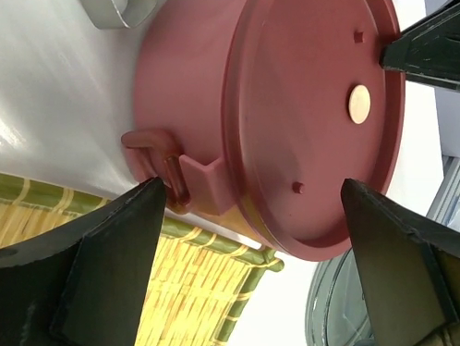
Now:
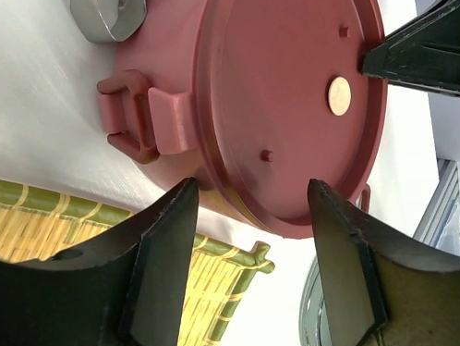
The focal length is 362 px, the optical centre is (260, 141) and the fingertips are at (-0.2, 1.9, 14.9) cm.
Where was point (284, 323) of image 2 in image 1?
[291, 322]
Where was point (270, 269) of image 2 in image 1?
[279, 268]
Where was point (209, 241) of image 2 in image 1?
[217, 239]
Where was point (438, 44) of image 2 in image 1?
out of view
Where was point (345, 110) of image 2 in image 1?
[364, 117]
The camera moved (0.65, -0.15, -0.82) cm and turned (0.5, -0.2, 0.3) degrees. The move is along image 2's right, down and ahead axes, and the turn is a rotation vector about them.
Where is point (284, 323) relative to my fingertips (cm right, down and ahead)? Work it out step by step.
Match in image 1: (291, 322)
Lens distortion: small
Corrected for the turn = (291, 322) rotated by (-0.5, 0.2, -0.3) degrees = (293, 326)
Parallax in x = 293 - 284 = 9 px, too small to triangulate
Depth ~ 29.0 cm
Right of the camera = (x - centre x) * depth / focal length = (284 - 260) * 29.0 / 362 = 1.9 cm
Down from the camera = (y - centre y) * depth / focal length = (323 - 141) * 29.0 / 362 = 14.6 cm
From the fingertips = (right, down, depth) - fingertips = (1.9, 14.6, 29.0) - (-0.2, 1.9, 14.9) = (2.1, 12.7, 14.1) cm
Would closing now pinch that exact spot? no
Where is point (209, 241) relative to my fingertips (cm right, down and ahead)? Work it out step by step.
Match in image 1: (217, 239)
Lens distortion: small
Corrected for the turn = (217, 239) rotated by (-0.5, 0.2, -0.3) degrees = (219, 243)
Parallax in x = 219 - 209 = 10 px
Pixels from centre = 219 - 260 = -41 px
Depth = (focal length * move right - pixels from centre * move ahead) / parallax = (362 * 0.65 - (-41) * (-0.82)) / 10 = (235.3 - 33.62) / 10 = 201.68 / 10 = 20.2 cm
Right of the camera = (x - centre x) * depth / focal length = (209 - 260) * 20.2 / 362 = -2.8 cm
Down from the camera = (y - centre y) * depth / focal length = (241 - 141) * 20.2 / 362 = 5.6 cm
From the fingertips = (right, down, depth) - fingertips = (-2.8, 5.6, 20.2) - (-0.2, 1.9, 14.9) = (-2.6, 3.7, 5.3) cm
Would closing now pinch that exact spot? no
